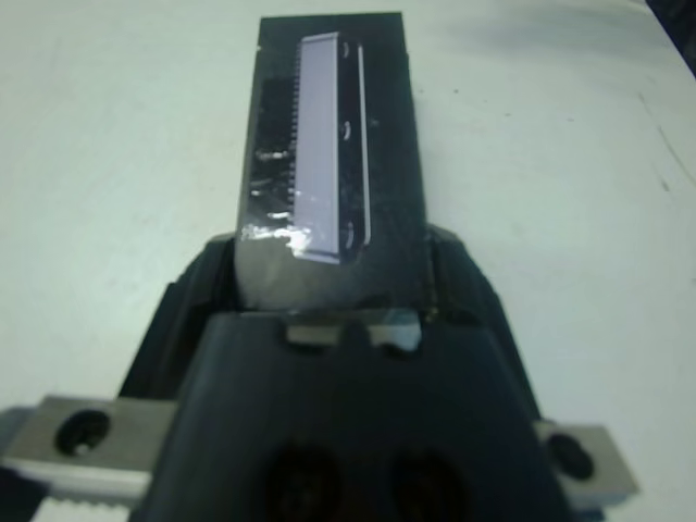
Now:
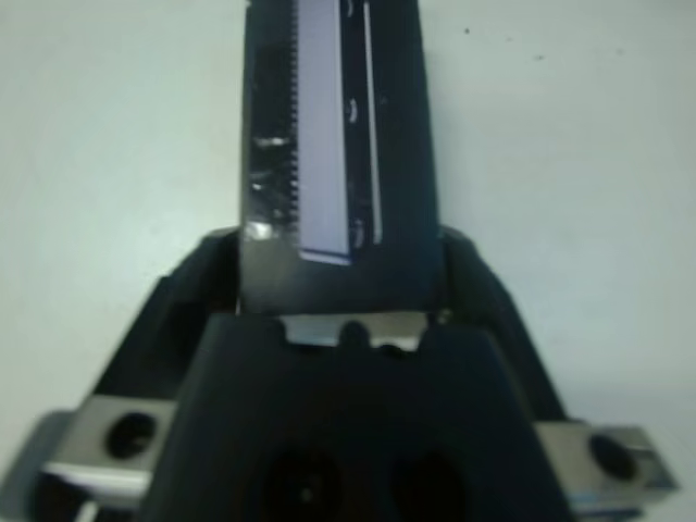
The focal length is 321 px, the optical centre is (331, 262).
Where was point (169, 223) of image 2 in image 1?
[214, 158]
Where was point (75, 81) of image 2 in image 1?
[172, 66]
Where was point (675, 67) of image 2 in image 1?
[609, 130]
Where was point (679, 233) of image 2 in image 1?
[602, 231]
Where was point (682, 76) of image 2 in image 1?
[614, 136]
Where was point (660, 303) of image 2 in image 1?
[584, 276]
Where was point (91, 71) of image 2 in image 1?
[186, 63]
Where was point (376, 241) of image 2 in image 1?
moved
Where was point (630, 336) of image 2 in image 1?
[557, 293]
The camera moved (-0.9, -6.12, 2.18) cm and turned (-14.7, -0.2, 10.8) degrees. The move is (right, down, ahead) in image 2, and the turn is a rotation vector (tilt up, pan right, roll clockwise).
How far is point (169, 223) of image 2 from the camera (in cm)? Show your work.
In image 1: (214, 158)
Lens distortion: small
With the camera's turn undone = (214, 158) rotated by (14.7, 0.2, -10.8) degrees = (174, 85)
Parallax in y = 85 - 223 = -138 px
Pixels from centre = 85 - 262 = -177 px
Depth = (focal length · move down - pixels from centre · move ahead) / parallax = (321 · (-6.12) - (-177) · 2.18) / (-138) = (-1964.52 - (-385.86)) / (-138) = -1578.66 / (-138) = 11.4 cm
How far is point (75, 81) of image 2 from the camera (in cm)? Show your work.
In image 1: (172, 66)
Lens distortion: small
With the camera's turn undone = (172, 66) rotated by (14.7, 0.2, -10.8) degrees = (90, -26)
Parallax in y = -26 - 81 = -107 px
Pixels from centre = -26 - 262 = -288 px
Depth = (focal length · move down - pixels from centre · move ahead) / parallax = (321 · (-6.12) - (-288) · 2.18) / (-107) = (-1964.52 - (-627.84)) / (-107) = -1336.68 / (-107) = 12.5 cm
